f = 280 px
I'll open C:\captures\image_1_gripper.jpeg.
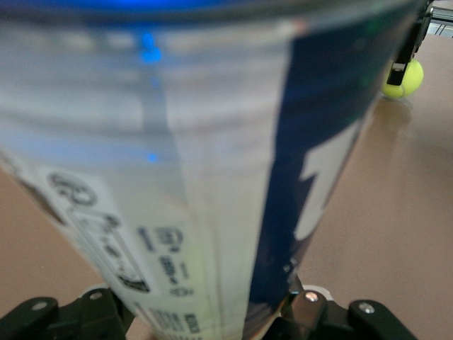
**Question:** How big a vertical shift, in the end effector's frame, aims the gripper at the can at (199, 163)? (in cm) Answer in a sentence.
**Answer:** For the arm to point straight at the can at (199, 163), its up/down shift in the gripper's own frame is 7.4 centimetres up.

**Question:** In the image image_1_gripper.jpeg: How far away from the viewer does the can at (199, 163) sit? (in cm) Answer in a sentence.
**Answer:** The camera is separated from the can at (199, 163) by 5.4 centimetres.

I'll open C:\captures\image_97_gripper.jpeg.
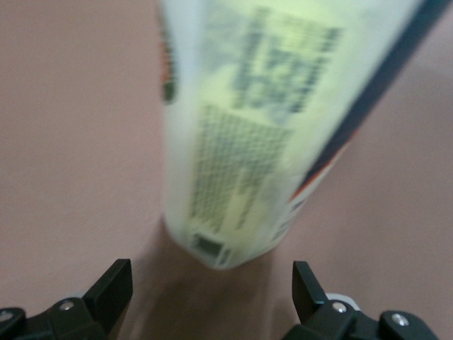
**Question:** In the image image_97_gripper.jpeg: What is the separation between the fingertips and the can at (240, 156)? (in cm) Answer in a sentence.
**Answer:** The distance from the fingertips to the can at (240, 156) is 10.2 centimetres.

